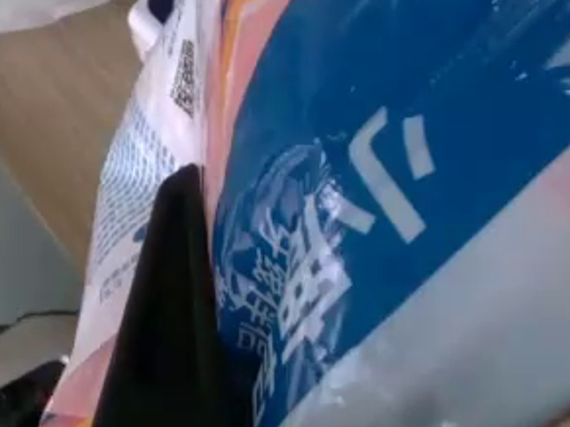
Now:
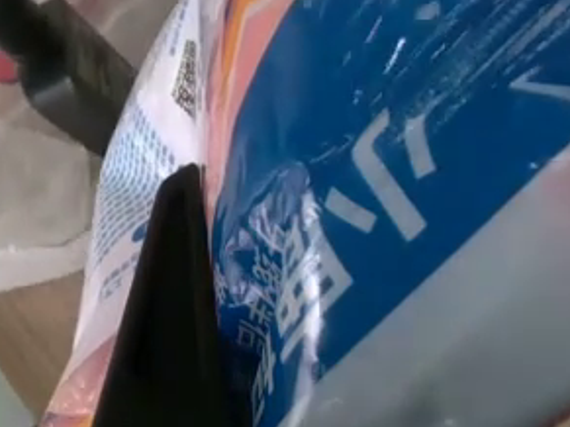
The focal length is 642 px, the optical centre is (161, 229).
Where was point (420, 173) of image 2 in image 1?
on the gripper
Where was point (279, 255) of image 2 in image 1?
on the gripper
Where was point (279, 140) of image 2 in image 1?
on the gripper
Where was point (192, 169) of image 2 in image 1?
on the gripper
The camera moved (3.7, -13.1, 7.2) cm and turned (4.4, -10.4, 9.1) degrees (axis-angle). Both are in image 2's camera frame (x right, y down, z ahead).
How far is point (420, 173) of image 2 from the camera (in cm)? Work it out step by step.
Match in image 1: it moves with the camera, so can't triangulate
Depth: about 5.8 cm
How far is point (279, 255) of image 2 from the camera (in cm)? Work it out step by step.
Match in image 1: it moves with the camera, so can't triangulate
Depth: about 7.0 cm
